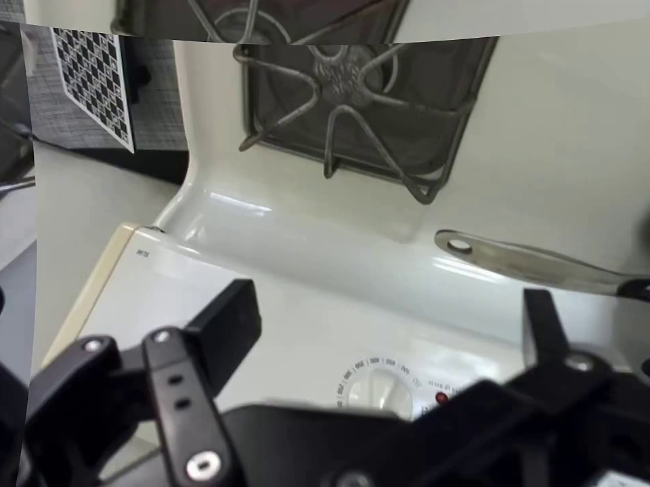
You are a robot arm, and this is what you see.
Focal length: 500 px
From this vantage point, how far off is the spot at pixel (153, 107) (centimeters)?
47.0 cm

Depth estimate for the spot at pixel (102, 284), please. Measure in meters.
0.398 m

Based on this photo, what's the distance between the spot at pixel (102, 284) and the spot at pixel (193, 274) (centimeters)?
7.3 cm

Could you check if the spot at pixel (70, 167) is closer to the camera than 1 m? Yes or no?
yes

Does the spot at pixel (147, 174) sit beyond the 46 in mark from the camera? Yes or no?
no

